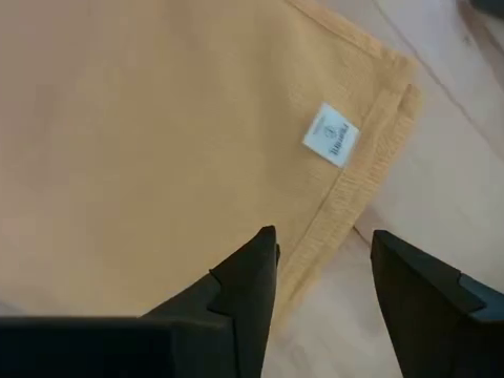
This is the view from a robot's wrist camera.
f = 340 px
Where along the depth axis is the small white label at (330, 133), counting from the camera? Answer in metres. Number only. 0.21
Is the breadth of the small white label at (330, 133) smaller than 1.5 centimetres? no
